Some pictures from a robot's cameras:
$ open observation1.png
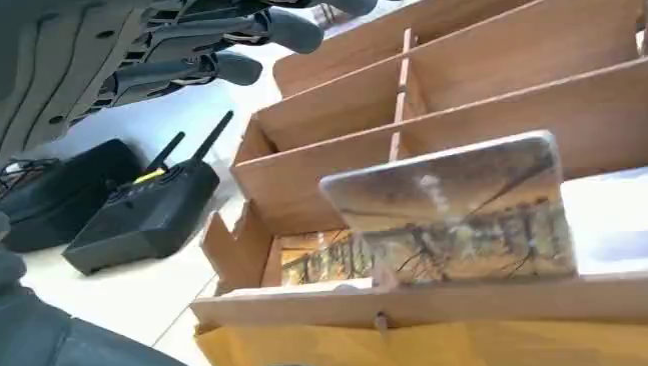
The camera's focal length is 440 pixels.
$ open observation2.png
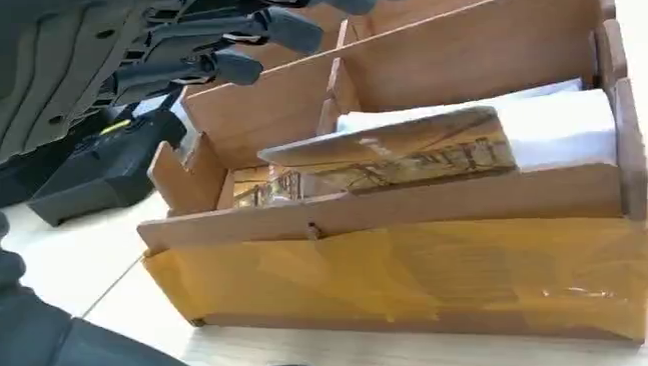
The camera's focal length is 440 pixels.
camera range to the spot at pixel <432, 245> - 14.6 cm.
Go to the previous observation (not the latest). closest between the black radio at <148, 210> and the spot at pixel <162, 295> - The spot at pixel <162, 295>.
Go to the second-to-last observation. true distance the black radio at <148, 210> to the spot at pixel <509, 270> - 41.9 cm.
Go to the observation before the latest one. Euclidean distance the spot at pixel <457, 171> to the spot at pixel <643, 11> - 14.9 cm.
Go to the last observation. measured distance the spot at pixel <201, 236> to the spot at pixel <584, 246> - 14.2 cm.
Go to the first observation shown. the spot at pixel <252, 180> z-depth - 24.1 cm.
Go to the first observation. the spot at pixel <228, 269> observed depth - 22.6 cm.
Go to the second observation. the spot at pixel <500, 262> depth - 14.0 cm.
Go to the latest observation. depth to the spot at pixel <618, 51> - 13.0 cm.
